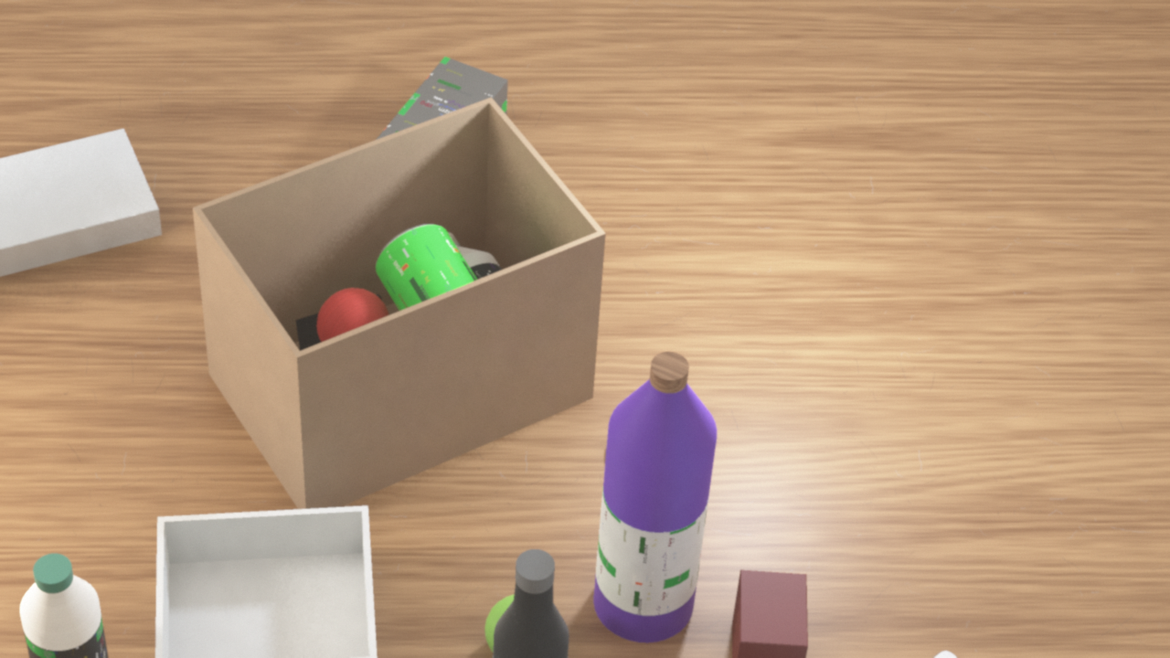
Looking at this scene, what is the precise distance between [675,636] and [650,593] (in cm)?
7.7

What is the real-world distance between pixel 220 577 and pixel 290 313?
0.925 feet

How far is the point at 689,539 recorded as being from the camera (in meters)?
2.012

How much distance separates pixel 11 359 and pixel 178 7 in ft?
1.717

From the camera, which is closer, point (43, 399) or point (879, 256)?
point (43, 399)

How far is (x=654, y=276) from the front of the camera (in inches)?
94.42

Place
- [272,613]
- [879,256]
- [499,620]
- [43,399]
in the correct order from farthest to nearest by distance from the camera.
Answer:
[879,256], [43,399], [272,613], [499,620]

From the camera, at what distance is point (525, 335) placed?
2.163m

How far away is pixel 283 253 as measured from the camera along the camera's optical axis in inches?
87.36

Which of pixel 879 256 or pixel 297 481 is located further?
pixel 879 256

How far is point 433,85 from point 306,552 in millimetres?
557

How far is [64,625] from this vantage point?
1.934 meters

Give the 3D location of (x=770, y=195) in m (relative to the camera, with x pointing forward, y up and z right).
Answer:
(2.484, 0.136, 0.189)

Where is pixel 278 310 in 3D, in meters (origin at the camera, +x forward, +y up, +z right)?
(2.268, 0.017, -0.285)

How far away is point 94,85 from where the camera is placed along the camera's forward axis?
2.546 metres

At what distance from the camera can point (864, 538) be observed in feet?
7.187

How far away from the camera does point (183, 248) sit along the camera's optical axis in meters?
2.394

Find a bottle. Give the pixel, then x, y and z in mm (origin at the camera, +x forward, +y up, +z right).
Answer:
(654, 505), at (1962, -142, 56)
